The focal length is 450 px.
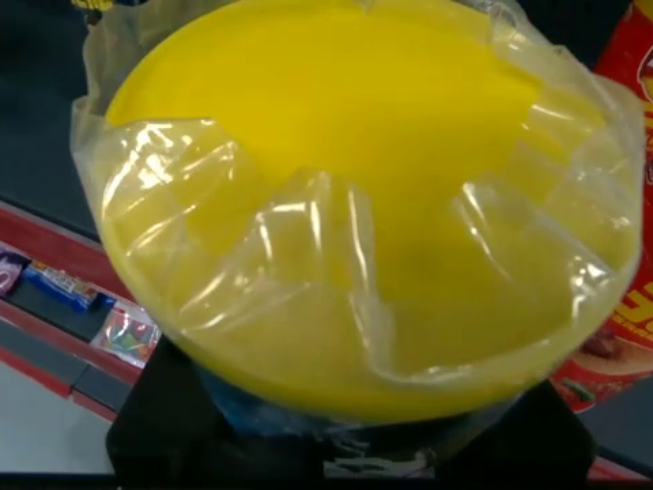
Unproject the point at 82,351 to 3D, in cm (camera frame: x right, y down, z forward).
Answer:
(-42.2, 18.5, 74.2)

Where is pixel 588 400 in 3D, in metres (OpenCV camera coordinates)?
(0.142, 0.085, 0.257)

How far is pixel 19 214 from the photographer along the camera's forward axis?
36.5 centimetres

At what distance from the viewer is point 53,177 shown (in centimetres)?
39.2

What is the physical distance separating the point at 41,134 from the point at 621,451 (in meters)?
0.53

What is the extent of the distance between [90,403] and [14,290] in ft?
1.45

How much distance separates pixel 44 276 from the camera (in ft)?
2.52

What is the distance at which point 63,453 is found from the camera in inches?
41.10

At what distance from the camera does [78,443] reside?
105.5 cm

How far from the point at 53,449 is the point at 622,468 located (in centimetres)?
120.5

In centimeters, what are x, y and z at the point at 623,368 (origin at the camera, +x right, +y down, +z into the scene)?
(13.6, 5.7, 21.8)

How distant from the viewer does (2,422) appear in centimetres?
107.9

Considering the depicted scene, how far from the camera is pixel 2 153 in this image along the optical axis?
413 millimetres

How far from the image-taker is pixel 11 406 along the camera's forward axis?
109.8 centimetres

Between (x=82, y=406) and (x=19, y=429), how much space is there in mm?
163

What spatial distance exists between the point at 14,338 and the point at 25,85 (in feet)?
3.07

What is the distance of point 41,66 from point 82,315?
42.3cm

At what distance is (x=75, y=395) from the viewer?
42.72 inches
